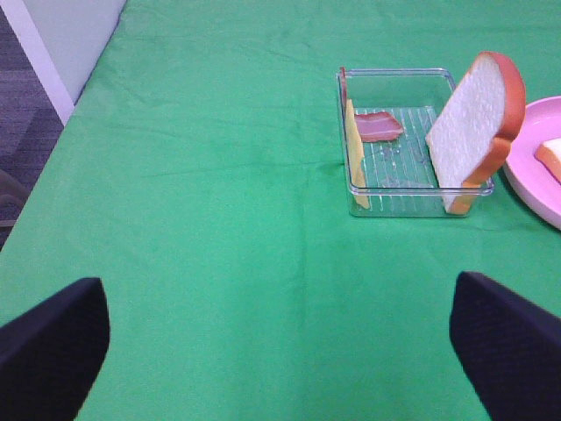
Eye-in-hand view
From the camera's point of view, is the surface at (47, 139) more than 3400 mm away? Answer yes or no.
No.
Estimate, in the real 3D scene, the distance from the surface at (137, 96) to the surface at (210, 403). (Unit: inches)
About 15.6 in.
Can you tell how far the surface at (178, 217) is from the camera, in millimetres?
About 444 mm.
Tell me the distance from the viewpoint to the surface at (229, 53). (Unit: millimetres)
About 633 mm.
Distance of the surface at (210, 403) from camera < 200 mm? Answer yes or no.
No.
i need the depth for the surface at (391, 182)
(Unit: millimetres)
About 469 mm.
